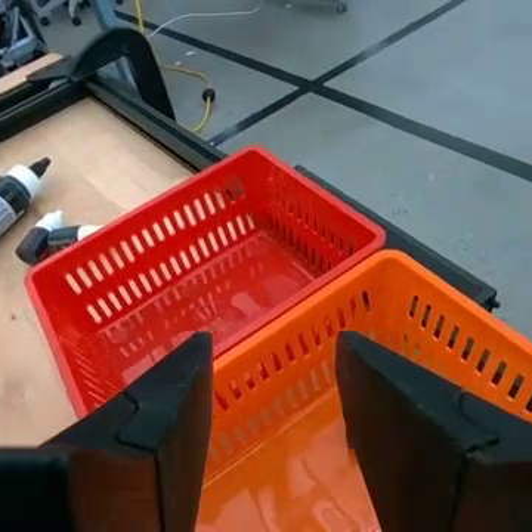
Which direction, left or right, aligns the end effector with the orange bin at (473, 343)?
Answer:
right
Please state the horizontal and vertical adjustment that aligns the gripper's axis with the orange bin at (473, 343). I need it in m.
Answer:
right 0.082 / down 0.033
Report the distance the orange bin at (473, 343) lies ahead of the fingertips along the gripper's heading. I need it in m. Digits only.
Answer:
0.062
